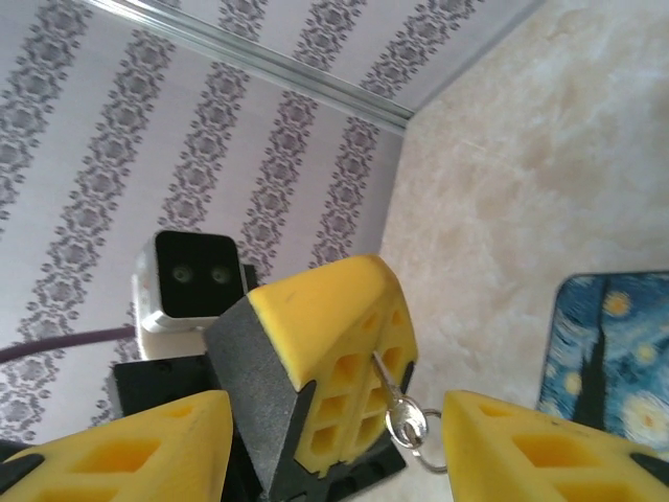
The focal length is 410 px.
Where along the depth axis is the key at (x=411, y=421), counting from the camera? Approximately 112 millimeters
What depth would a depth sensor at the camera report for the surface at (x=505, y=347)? Approximately 373 millimeters
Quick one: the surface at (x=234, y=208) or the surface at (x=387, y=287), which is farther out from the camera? The surface at (x=234, y=208)
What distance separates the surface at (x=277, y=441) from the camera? Approximately 108 millimeters
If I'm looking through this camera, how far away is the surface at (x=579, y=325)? Approximately 221 millimeters
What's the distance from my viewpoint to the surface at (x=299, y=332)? Approximately 111 millimeters
